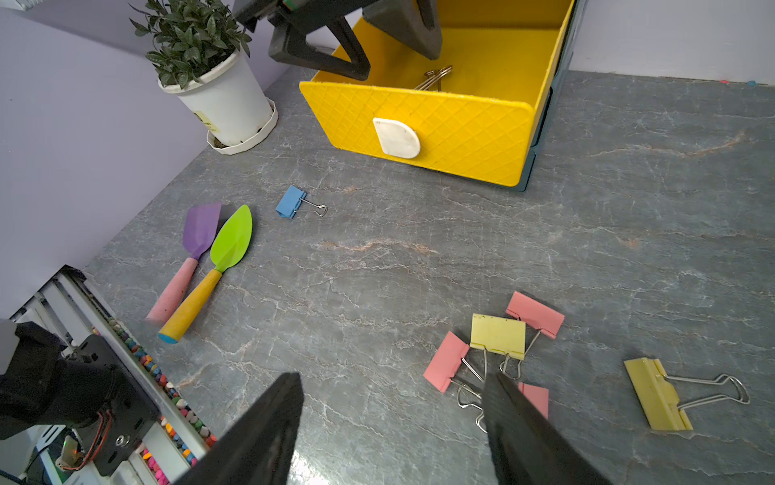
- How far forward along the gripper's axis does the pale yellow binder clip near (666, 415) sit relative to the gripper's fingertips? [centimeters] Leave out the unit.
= 7.7
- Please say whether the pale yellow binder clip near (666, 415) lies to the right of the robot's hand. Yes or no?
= Yes.
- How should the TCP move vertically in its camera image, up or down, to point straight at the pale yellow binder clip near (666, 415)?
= down
